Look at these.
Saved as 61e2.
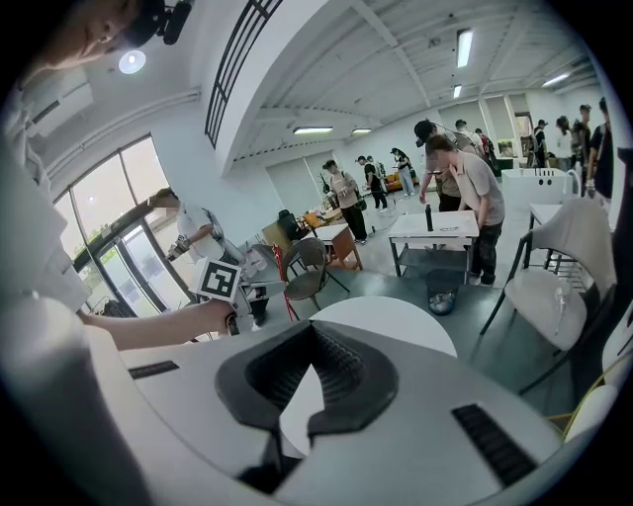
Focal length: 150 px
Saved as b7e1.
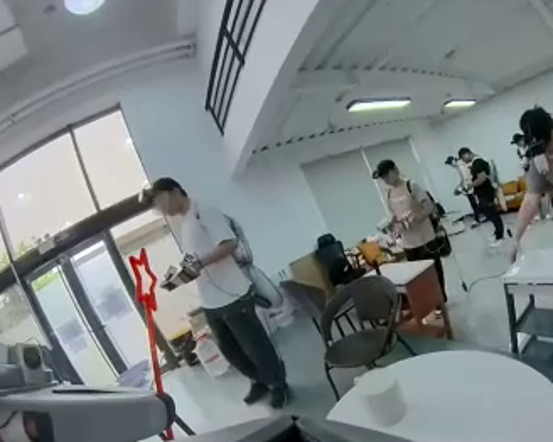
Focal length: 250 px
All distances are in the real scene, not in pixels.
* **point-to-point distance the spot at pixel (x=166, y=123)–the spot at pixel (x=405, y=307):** 14.9 feet.
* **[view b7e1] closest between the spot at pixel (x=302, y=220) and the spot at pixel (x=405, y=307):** The spot at pixel (x=405, y=307).
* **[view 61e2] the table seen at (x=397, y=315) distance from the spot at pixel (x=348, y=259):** 7.0 feet.
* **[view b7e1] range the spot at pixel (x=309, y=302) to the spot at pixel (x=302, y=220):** 9.6 feet.
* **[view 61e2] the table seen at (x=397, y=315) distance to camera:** 1.4 feet.
